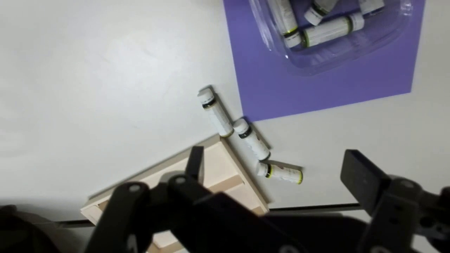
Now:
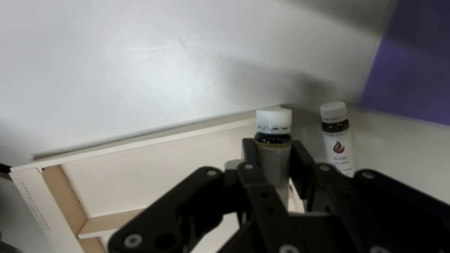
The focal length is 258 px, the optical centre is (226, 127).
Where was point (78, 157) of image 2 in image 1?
hidden
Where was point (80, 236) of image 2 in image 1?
hidden
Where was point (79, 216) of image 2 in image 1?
hidden
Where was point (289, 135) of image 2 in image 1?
moved
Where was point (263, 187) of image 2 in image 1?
on the gripper
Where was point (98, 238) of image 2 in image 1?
hidden
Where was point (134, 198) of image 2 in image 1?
hidden
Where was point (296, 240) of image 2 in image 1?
on the gripper
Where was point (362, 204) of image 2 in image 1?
on the gripper
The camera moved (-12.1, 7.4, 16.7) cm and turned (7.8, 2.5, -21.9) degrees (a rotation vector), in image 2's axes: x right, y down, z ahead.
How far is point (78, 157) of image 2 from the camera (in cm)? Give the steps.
Match in image 1: hidden, so can't triangulate
Estimated depth: about 27.9 cm
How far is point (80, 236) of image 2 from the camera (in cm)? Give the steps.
Match in image 1: hidden, so can't triangulate
Estimated depth: about 30.2 cm
